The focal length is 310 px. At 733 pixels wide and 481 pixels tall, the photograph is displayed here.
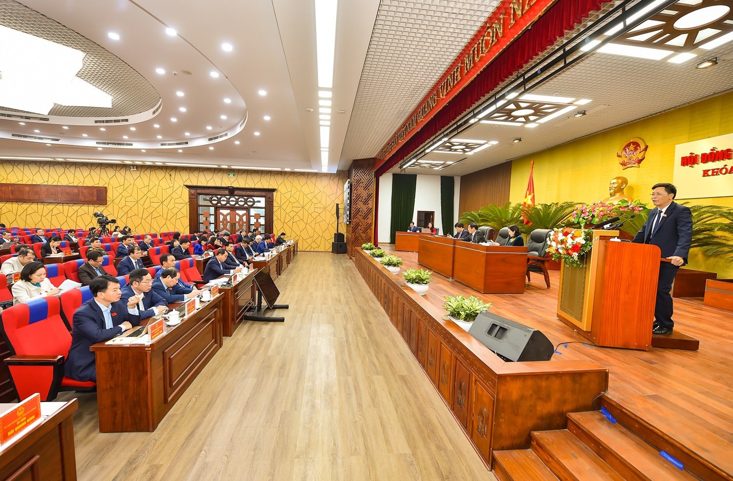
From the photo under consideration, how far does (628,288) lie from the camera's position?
2.69m

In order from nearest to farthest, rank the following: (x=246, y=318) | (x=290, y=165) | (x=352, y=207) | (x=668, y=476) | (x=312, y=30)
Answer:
(x=668, y=476)
(x=312, y=30)
(x=246, y=318)
(x=352, y=207)
(x=290, y=165)

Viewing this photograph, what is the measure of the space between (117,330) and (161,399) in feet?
2.01

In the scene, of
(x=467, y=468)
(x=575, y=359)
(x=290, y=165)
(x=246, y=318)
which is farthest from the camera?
(x=290, y=165)

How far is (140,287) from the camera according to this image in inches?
113

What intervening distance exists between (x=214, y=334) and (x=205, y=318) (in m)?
0.39

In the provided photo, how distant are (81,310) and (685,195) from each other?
8705mm

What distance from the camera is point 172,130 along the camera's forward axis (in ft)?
32.2

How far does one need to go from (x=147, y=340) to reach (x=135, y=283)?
96 centimetres

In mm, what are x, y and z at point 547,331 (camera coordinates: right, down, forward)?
(1892, 947, 3242)

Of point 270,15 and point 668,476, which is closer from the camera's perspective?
point 668,476

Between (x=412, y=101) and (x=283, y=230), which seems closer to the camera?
(x=412, y=101)

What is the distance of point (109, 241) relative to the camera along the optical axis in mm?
8438

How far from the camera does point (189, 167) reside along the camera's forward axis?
44.7ft

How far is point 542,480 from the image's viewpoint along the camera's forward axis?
1.68 meters

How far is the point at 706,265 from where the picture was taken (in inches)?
217

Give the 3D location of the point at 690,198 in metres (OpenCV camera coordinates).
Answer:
(5.84, -0.76, 5.59)

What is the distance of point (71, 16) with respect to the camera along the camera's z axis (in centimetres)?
427

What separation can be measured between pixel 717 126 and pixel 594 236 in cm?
491

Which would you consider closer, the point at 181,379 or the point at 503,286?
the point at 181,379

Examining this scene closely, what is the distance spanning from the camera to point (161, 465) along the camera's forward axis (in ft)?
6.26

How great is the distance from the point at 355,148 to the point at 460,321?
7471mm

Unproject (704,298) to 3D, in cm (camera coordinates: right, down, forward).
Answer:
(497, 86, 455)
